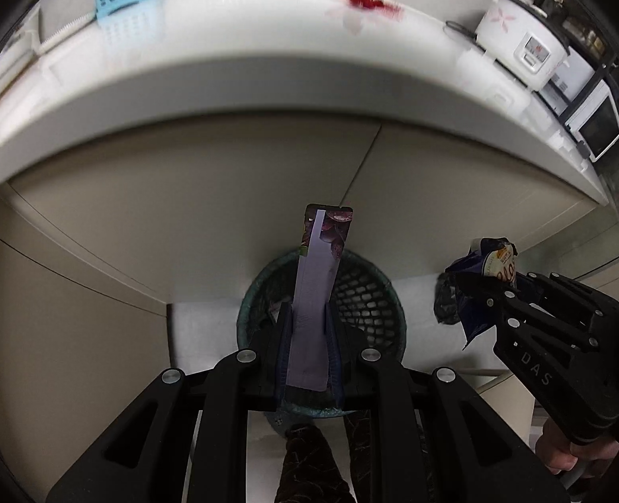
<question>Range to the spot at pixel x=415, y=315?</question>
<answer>37.3 inches.</answer>
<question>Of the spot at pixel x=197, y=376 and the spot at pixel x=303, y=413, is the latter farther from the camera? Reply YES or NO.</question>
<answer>YES.</answer>
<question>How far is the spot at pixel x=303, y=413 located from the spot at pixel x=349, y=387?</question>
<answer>11.7 inches.</answer>
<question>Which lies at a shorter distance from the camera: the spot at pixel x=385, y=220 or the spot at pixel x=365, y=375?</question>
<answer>The spot at pixel x=365, y=375.</answer>
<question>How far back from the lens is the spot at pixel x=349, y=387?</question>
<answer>2.7 inches.</answer>
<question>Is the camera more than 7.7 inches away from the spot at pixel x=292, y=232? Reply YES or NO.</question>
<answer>YES.</answer>
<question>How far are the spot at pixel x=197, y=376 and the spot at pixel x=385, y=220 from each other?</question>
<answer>12.9 inches.</answer>
